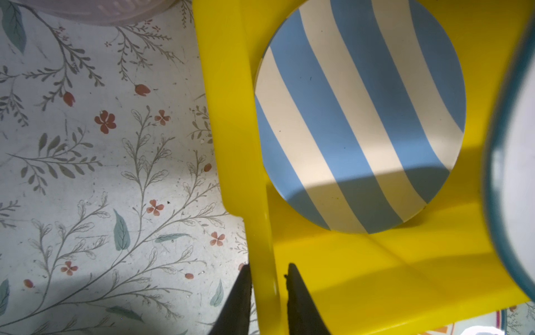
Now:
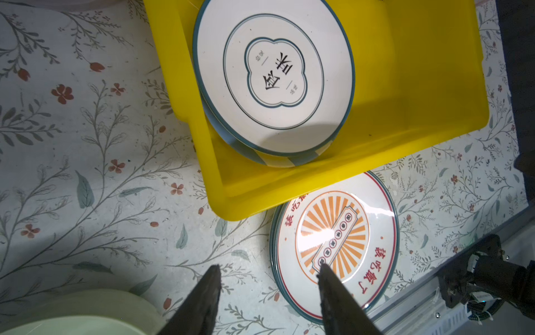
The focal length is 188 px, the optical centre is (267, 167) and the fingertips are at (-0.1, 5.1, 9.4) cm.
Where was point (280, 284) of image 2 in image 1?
out of view
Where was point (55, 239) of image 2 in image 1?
[91, 279]
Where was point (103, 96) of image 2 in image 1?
[147, 125]
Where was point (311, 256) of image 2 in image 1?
out of view
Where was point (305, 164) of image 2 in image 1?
[385, 233]
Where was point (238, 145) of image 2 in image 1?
[298, 202]
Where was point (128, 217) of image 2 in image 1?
[163, 265]
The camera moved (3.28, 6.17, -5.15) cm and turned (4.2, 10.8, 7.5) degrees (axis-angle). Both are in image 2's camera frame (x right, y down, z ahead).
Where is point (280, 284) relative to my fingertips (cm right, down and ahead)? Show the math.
Same point in image 1: out of view, so can't triangulate
Depth ≈ 22.1 cm
Right of the camera ≈ 1.5 cm
Down from the camera ≈ 12.8 cm
Offset = (right, down, depth) - fingertips = (1.5, 12.8, 22.1) - (-0.1, 5.1, 9.4) = (1.6, 7.7, 12.7) cm
Would closing now pinch that exact spot? no
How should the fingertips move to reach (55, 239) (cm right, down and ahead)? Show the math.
Same point in image 1: (91, 279)
Lens distortion: small
Without the rotation = (91, 279) rotated by (-4.2, -10.8, -7.5) degrees = (18, 361)
Shift in y = 361 - 239 = 122 px
Pixels from centre = 361 - 167 = 194 px
Depth = (focal length × move down - pixels from centre × move ahead) / shift = (188 × 6.17 - 194 × (-5.15)) / 122 = (1159.96 - (-999.1)) / 122 = 2159.06 / 122 = 17.7 cm
Right of the camera ≈ -20.1 cm
Down from the camera ≈ 6.4 cm
Offset = (right, down, depth) - fingertips = (-20.1, 6.4, 17.7) - (-0.1, 5.1, 9.4) = (-20.0, 1.3, 8.3) cm
Would closing now pinch that exact spot? no
